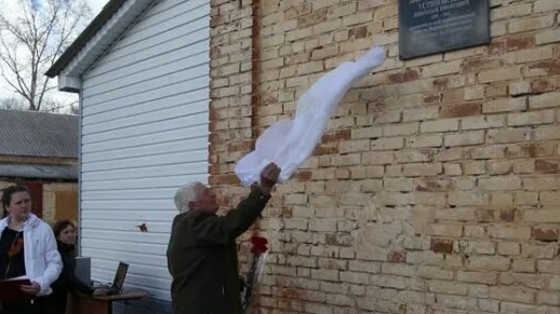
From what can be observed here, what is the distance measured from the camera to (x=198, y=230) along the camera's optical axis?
160 inches

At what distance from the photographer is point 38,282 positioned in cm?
490

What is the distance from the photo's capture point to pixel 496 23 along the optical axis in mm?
3720

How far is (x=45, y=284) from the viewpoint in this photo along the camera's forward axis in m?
4.94

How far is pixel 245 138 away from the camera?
513cm

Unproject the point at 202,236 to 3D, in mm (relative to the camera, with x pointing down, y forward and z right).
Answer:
(498, 4022, -481)

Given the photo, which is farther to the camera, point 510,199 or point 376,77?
point 376,77

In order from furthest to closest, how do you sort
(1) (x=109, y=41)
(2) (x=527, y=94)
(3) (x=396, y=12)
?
(1) (x=109, y=41) > (3) (x=396, y=12) > (2) (x=527, y=94)

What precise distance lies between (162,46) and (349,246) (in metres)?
3.70

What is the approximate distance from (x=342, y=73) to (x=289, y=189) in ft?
3.84

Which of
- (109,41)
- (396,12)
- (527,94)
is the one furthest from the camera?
(109,41)

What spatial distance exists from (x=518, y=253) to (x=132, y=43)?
5.43 meters

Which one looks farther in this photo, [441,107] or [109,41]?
[109,41]

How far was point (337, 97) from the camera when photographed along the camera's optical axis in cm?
392

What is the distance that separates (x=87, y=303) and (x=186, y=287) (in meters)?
3.28

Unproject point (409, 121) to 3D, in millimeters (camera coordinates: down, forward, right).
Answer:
(-224, 4101, 816)

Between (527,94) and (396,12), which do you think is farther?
(396,12)

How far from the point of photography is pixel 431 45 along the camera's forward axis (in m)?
4.00

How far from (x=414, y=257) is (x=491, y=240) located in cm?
54

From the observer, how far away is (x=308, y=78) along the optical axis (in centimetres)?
477

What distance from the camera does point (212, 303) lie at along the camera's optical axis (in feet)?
13.5

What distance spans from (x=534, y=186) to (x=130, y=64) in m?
5.35

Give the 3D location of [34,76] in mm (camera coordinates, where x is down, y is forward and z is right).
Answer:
(-5609, 45252, -17046)
